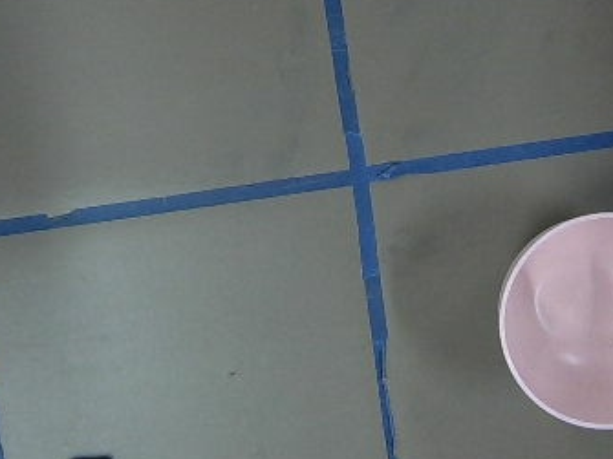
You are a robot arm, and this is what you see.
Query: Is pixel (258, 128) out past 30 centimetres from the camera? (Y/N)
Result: Y
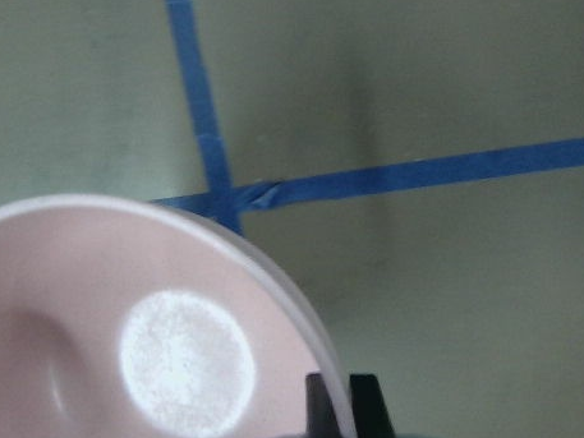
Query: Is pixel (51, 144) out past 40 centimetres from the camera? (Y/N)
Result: N
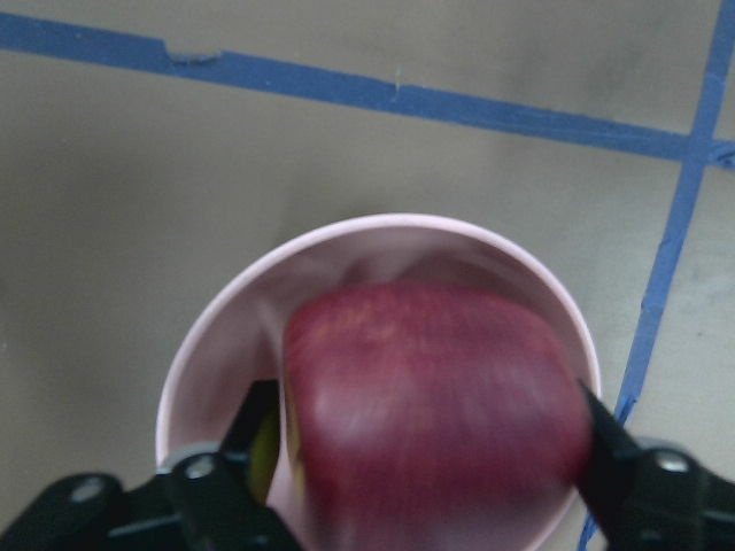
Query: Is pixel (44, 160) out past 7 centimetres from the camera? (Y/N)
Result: Y
